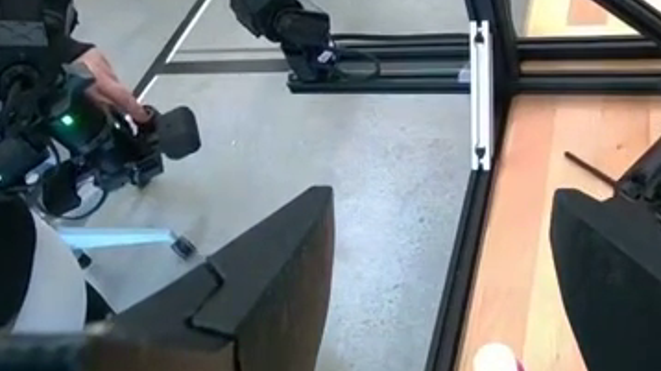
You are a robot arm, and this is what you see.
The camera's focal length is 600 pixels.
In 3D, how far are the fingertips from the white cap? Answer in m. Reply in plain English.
The white cap sits 0.319 meters from the gripper's fingertips.
